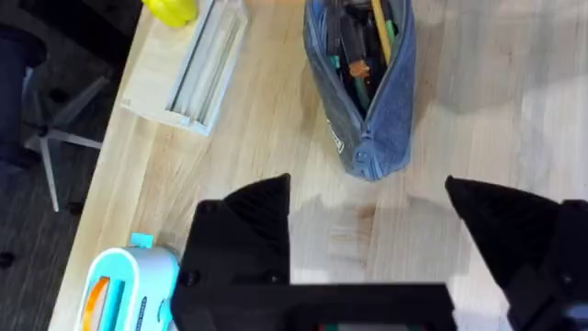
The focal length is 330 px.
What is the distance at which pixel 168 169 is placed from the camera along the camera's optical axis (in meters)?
0.469

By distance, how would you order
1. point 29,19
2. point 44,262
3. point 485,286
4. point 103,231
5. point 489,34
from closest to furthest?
point 485,286
point 489,34
point 103,231
point 44,262
point 29,19

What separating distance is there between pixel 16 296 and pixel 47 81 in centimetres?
95.6

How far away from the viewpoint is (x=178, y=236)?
1.461 feet

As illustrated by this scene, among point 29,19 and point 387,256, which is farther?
point 29,19

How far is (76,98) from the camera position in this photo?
4.643ft

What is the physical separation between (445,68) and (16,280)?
1723 millimetres

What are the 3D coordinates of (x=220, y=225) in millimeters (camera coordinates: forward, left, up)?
(130, 27, -22)

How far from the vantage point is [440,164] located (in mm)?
383

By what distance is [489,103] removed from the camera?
38.4 centimetres

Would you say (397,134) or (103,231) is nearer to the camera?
(397,134)

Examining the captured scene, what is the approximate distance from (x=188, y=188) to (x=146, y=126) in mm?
121

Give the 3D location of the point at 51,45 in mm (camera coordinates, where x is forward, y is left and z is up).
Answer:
(1628, 1165, 598)

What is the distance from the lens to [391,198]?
0.389 meters

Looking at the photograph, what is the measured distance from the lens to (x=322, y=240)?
1.308 feet

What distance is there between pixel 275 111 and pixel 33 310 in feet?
4.803

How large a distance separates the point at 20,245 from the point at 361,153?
1.647 meters

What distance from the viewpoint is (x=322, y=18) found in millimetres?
394

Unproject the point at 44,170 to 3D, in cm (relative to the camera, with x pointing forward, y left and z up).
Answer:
(145.3, 107.2, -0.8)

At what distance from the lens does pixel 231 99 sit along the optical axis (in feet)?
1.535

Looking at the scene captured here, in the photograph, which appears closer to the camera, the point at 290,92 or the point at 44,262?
the point at 290,92

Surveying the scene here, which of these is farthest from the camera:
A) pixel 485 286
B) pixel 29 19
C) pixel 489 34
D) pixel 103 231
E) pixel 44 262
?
pixel 29 19

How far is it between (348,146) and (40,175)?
159.1cm
